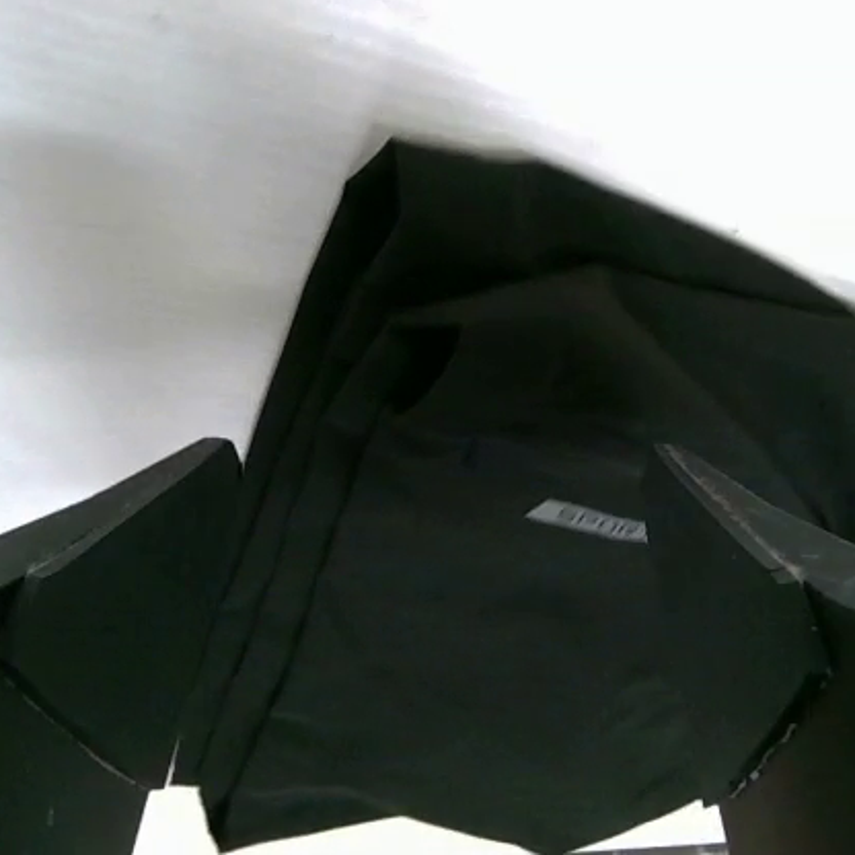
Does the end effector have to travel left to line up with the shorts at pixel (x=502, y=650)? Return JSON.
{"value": false}
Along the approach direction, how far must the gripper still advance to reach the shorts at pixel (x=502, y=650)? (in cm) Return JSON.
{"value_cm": 1.3}
